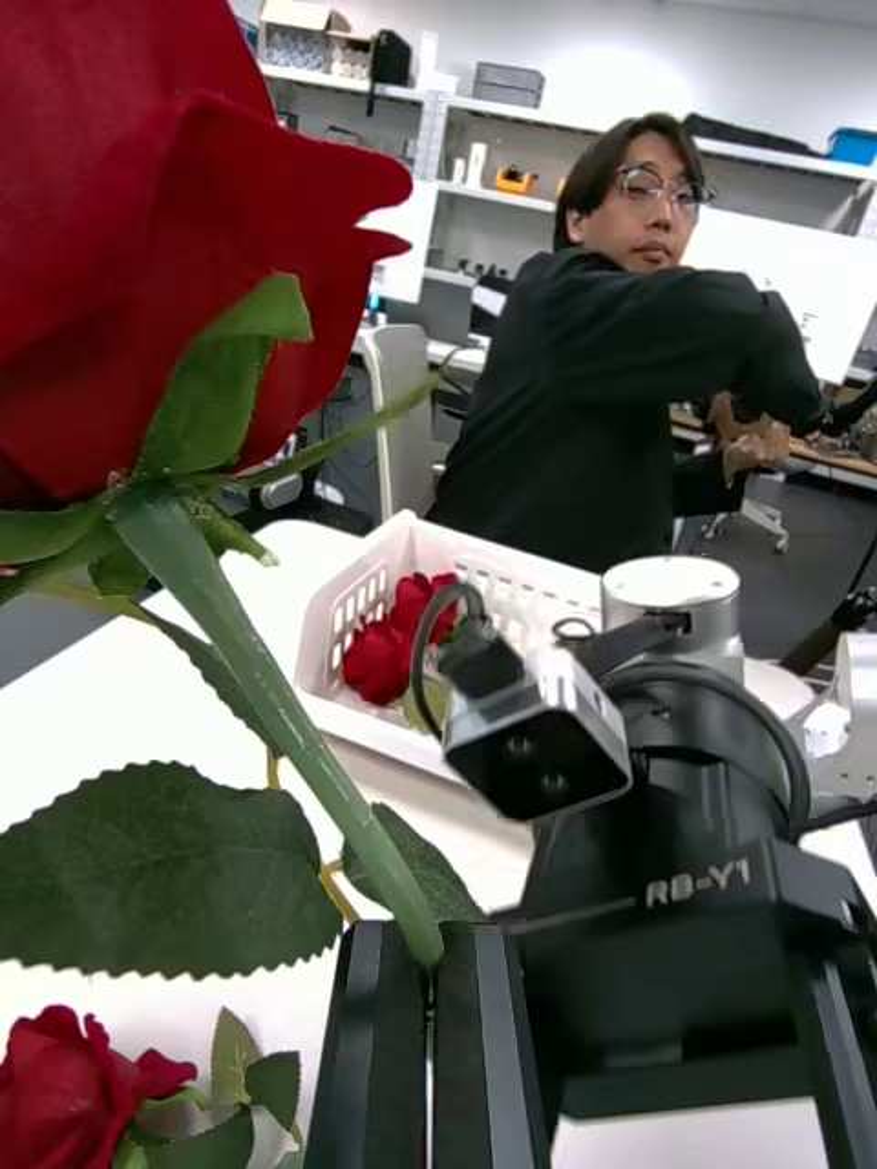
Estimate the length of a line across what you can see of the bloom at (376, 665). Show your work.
Actual size ≈ 7.4 cm
Endpoints: (376, 621), (376, 704)
Size in the image = 704 - 621 = 83 px
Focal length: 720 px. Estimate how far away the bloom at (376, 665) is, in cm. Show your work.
Depth = focal length · actual size / size in the image = 720 · 7.4 / 83 = 64.2 cm
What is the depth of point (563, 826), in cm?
24.0
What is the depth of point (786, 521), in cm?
414.2
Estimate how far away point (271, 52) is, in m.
5.151
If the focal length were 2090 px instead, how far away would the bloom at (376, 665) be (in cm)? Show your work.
Depth = focal length · actual size / size in the image = 2090 · 7.4 / 83 = 186.3 cm
